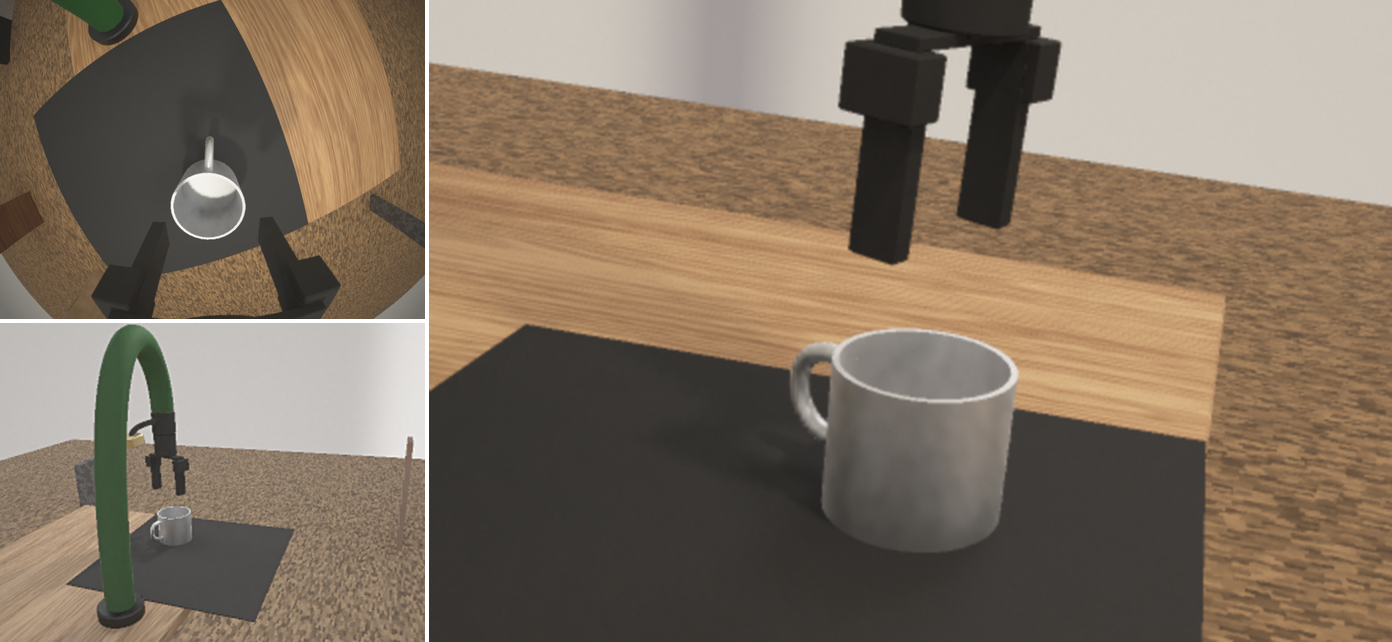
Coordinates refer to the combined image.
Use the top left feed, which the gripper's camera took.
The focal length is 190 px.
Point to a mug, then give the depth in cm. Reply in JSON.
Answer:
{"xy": [207, 198], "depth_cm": 28.4}

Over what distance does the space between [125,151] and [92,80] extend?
13.8 centimetres

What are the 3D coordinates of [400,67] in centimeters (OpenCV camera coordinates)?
(179.0, -87.5, 97.4)

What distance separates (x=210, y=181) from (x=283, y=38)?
25.5 cm

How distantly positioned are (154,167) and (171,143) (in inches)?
1.81

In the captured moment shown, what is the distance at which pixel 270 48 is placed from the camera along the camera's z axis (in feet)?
0.799

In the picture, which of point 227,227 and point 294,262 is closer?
point 294,262

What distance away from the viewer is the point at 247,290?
140.6 centimetres

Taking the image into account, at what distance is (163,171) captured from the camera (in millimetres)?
280

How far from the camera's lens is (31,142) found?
1.149m

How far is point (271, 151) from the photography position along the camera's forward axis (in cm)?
27.3

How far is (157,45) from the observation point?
24.1 cm

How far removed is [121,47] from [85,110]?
0.394 feet

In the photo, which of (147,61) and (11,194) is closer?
(147,61)

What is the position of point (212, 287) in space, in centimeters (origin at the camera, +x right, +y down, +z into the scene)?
(0.3, 113.0, 139.4)

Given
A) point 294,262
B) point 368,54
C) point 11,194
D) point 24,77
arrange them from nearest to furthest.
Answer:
point 294,262, point 368,54, point 24,77, point 11,194

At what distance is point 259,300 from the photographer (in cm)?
144.2

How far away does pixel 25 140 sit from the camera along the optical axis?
1145mm
